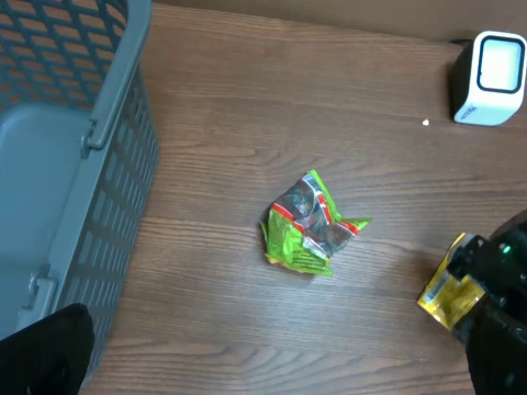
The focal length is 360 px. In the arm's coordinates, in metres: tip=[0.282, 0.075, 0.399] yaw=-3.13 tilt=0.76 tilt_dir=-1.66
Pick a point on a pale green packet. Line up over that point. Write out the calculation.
Pale green packet: pixel (309, 232)
Spot straight below the gripper: (242, 312)
Gap right in the picture ≈ 0.083 m
Gap up in the picture ≈ 0.105 m
Picture right, in the arm's axes = (cos(yaw), sin(yaw)) = (cos(-3.13), sin(-3.13)) = (-1.000, -0.012)
Picture up, in the arm's axes = (-sin(yaw), cos(yaw)) = (0.012, -1.000)
Move = gap right * picture right + gap up * picture up = 0.083 * (-1.000, -0.012) + 0.105 * (0.012, -1.000) = (-0.082, -0.106) m
Target = tip + move = (0.282, 0.075) + (-0.082, -0.106) = (0.200, -0.031) m
Length of the move = sqrt((-0.082)^2 + (-0.106)^2) = 0.134 m
Already lined up (within 0.02 m)? 0.134 >= 0.02, so no
